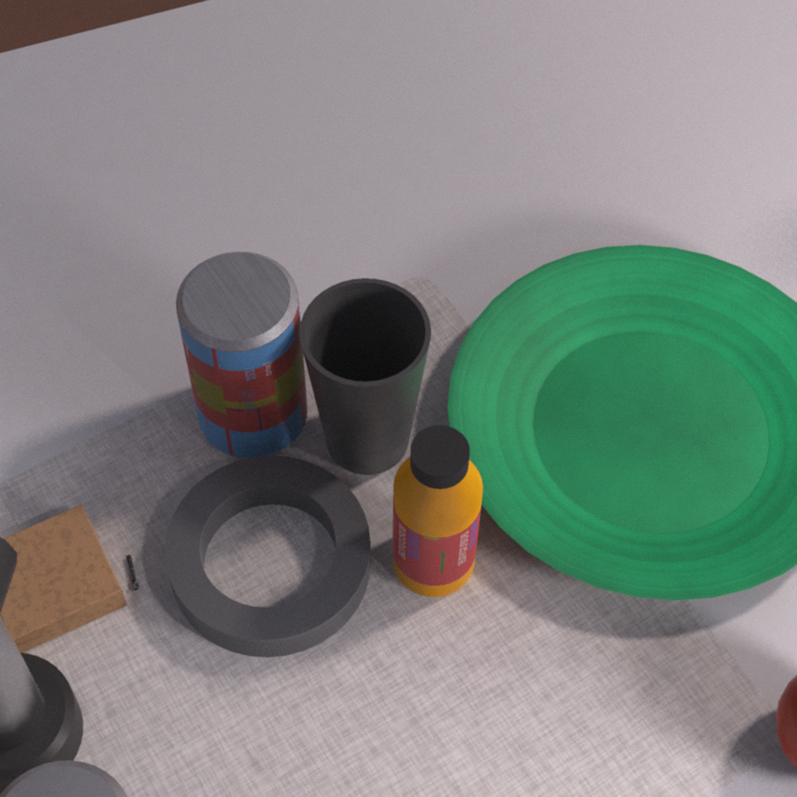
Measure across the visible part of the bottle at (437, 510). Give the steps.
Real size ~ 4.5 cm
Edges: (392, 510), (479, 511)
Size in pixels = sqrt((479 - 392)**2 + (511 - 510)**2) = 87 px
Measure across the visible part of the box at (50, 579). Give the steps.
Real size ~ 6.3 cm
Edges: (27, 528), (73, 629)
Size in pixels = sqrt((73 - 27)**2 + (629 - 528)**2) = 111 px
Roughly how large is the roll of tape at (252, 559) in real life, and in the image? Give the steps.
Real size ~ 11.3 cm
Edges: (169, 581), (368, 531)
Size in pixels = sqrt((368 - 169)**2 + (581 - 531)**2) = 205 px
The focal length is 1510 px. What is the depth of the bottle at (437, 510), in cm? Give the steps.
Depth = focal length * real size / size in pixels = 1510 * 4.5 / 87 = 78.1 cm
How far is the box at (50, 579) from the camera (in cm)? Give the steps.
Depth = focal length * real size / size in pixels = 1510 * 6.3 / 111 = 85.7 cm
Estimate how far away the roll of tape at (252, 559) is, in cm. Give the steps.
Depth = focal length * real size / size in pixels = 1510 * 11.3 / 205 = 83.2 cm
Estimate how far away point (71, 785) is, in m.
0.668
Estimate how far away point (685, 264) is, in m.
0.950
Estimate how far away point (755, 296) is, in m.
0.939
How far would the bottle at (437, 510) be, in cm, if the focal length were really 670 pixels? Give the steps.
Depth = focal length * real size / size in pixels = 670 * 4.5 / 87 = 34.7 cm
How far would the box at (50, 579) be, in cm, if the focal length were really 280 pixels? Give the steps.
Depth = focal length * real size / size in pixels = 280 * 6.3 / 111 = 15.9 cm
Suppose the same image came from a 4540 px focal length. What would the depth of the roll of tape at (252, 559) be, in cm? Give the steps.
Depth = focal length * real size / size in pixels = 4540 * 11.3 / 205 = 250.3 cm
